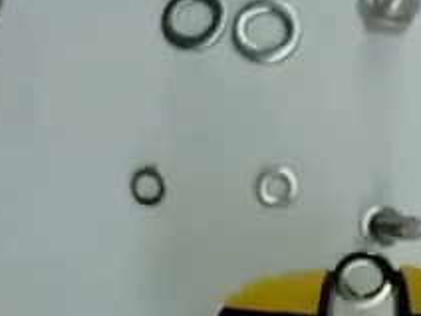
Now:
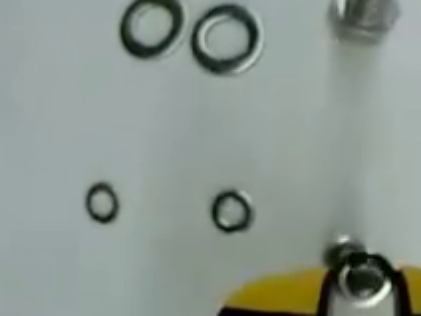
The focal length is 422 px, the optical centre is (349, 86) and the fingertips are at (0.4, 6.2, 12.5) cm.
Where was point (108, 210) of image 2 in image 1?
[153, 193]
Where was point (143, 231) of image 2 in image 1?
[184, 214]
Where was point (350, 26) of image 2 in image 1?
[378, 17]
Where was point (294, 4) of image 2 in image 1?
out of view
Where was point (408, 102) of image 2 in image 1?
out of view
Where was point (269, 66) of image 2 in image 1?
[304, 55]
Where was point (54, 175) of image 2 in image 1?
[96, 162]
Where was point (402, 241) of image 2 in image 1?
out of view
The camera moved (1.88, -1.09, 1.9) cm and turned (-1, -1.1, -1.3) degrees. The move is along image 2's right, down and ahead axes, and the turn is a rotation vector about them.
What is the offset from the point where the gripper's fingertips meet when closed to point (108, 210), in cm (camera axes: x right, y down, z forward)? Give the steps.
Match in image 1: (153, 193)
Lens distortion: too large to triangulate
Depth by eye ~ 16.3 cm
Right of the camera ~ -10.9 cm
Down from the camera ~ 5.6 cm
Offset = (right, down, depth) - fingertips = (-10.9, 5.6, 16.3) - (0.4, 6.2, 12.5) = (-11.3, -0.6, 3.8) cm
If I closed now, would that point be between the fingertips? no
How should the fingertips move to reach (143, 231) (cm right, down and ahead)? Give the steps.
Match in image 1: (184, 214)
Lens distortion: too large to triangulate
Depth by eye ~ 16.3 cm
Right of the camera ~ -9.1 cm
Down from the camera ~ 6.4 cm
Offset = (right, down, depth) - fingertips = (-9.1, 6.4, 16.3) - (0.4, 6.2, 12.5) = (-9.5, 0.2, 3.8) cm
If I closed now, would that point be between the fingertips? no
